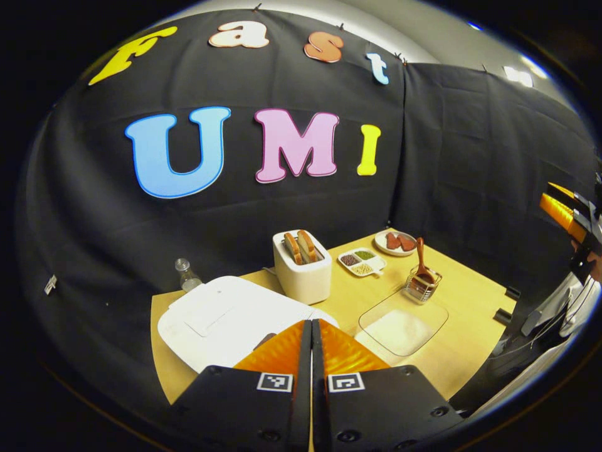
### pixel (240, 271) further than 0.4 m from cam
Yes.

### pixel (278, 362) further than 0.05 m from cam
Yes.

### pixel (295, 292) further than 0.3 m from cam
Yes.

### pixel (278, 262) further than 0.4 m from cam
Yes.

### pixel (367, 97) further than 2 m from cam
No.

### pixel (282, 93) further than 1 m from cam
No.

